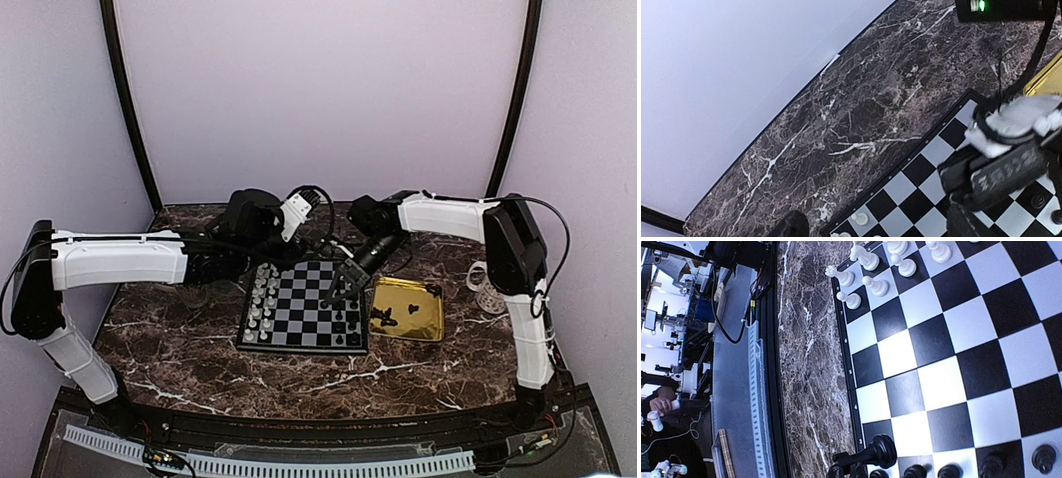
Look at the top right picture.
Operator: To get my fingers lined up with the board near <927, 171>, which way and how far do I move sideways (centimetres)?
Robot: Right 6.2 centimetres
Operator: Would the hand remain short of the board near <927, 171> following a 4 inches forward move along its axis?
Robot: Yes
